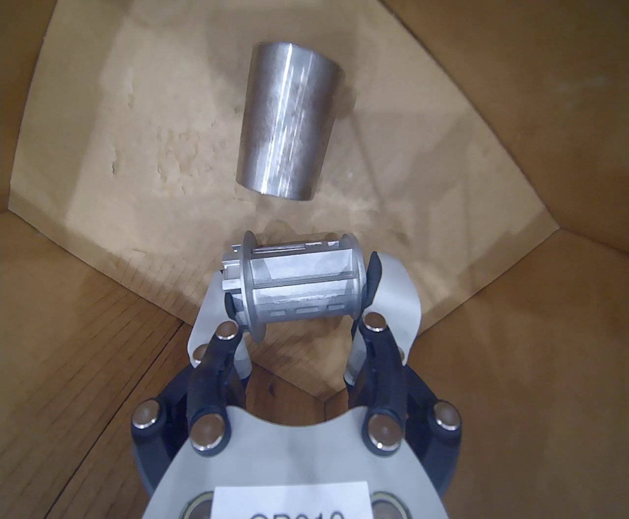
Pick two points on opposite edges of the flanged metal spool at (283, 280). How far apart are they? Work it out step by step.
True span ≈ 6.1 cm
Opposite edges: (225, 293), (363, 263)
Apparent span = sqrt((363 - 225)^2 + (293 - 263)^2) = 141 px
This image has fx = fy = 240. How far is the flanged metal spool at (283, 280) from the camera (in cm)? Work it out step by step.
Distance = focal length * true span / apparent span = 240 * 6.1 / 141 = 10.4 cm
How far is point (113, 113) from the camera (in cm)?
11.7
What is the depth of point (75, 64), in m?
0.106
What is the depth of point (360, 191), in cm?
13.3
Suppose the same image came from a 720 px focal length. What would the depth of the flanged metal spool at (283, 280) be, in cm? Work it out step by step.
Distance = focal length * true span / apparent span = 720 * 6.1 / 141 = 31.1 cm
